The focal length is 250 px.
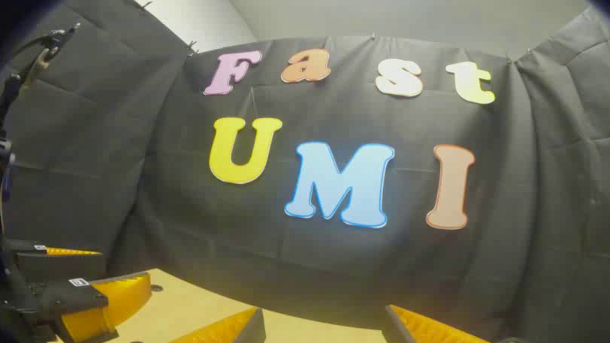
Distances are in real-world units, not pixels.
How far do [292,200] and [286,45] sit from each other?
38.66 inches

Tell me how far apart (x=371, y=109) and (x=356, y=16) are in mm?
1773

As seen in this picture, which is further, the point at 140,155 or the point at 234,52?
the point at 234,52

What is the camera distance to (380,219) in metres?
0.730

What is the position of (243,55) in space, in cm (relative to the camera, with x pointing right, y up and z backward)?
(-36.9, 77.2, -122.2)

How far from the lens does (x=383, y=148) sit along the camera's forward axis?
81.3 cm

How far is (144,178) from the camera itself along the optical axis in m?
1.106

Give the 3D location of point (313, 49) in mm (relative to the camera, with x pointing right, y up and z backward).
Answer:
(28, 732, -1120)

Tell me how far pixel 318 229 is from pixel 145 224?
2.933 ft

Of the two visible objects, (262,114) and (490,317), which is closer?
(490,317)

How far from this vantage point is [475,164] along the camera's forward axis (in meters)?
0.697

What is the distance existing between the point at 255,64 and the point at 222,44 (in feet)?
3.526

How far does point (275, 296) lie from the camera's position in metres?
0.736

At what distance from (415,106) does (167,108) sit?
4.311 ft

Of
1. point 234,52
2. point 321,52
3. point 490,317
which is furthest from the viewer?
point 234,52

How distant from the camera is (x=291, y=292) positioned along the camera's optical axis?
72.7 cm

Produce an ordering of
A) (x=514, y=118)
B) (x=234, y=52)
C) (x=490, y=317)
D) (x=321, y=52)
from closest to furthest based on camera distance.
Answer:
(x=490, y=317) → (x=514, y=118) → (x=321, y=52) → (x=234, y=52)

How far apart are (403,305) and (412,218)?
0.330 meters

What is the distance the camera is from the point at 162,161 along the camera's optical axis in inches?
43.09

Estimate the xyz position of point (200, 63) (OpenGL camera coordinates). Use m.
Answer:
(-0.684, 0.808, -1.314)

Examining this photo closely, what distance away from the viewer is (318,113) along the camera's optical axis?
3.131ft

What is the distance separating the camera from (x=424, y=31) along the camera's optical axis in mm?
1744

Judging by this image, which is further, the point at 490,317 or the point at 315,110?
the point at 315,110
